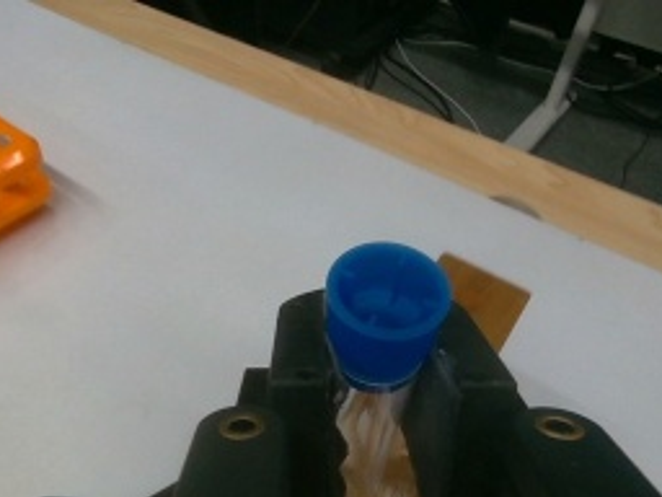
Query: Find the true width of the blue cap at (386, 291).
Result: 17 mm.
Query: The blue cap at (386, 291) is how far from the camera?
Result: 88 mm.
